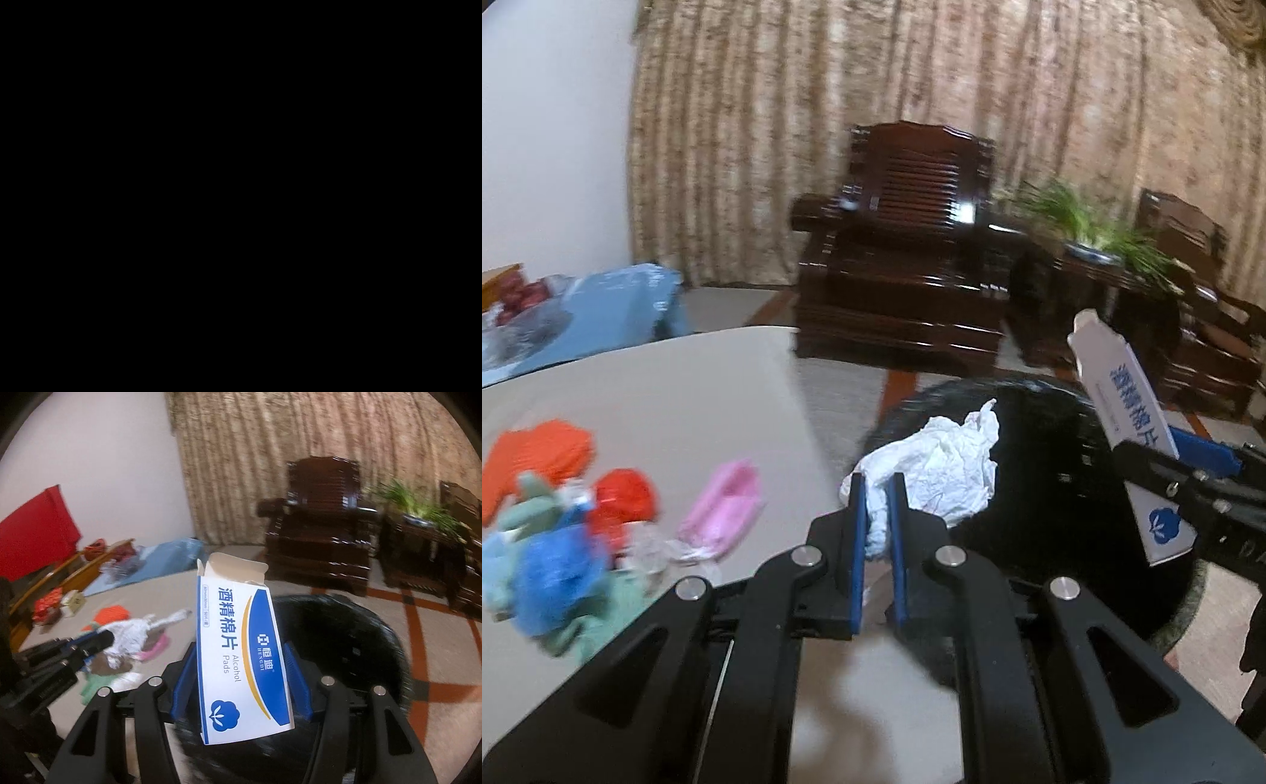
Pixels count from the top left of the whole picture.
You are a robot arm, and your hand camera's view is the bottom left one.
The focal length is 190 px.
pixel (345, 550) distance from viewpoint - 1.02 m
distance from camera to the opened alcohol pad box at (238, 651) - 0.12 m
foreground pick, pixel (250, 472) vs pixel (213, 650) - pixel (213, 650)
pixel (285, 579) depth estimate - 1.44 m
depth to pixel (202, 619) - 0.12 m
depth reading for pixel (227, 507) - 2.20 m
